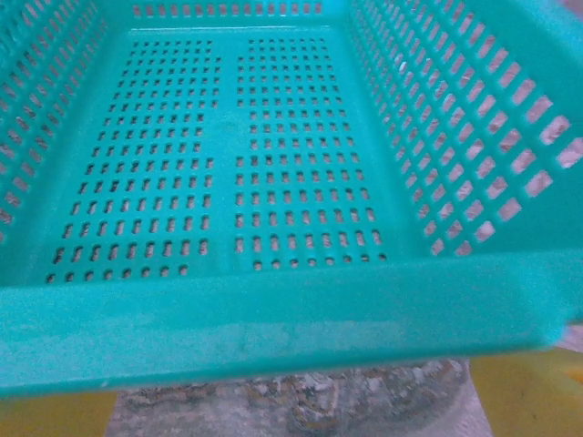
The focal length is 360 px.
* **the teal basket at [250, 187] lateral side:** Left.
